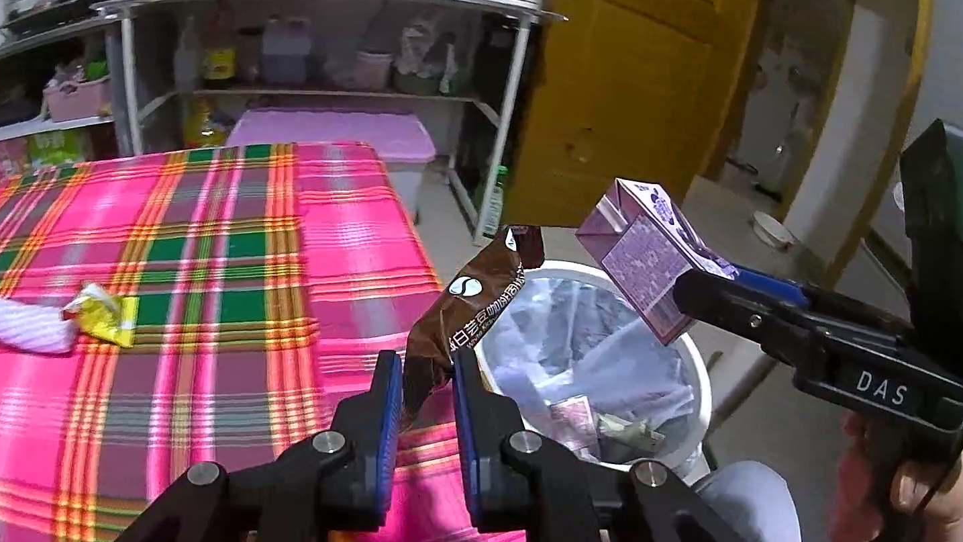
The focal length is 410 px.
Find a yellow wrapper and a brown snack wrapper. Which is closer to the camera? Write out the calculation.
Yellow wrapper: pixel (105, 318), depth ≈ 21.5 cm
Brown snack wrapper: pixel (468, 309), depth ≈ 12.9 cm
Comparison: 12.9 < 21.5
Answer: brown snack wrapper
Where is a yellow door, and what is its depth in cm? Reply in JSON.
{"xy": [648, 7], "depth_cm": 98.6}
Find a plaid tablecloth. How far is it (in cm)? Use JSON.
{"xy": [165, 389], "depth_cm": 20.5}
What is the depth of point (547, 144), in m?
1.24
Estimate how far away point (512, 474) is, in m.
0.07
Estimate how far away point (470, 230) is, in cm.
134.6
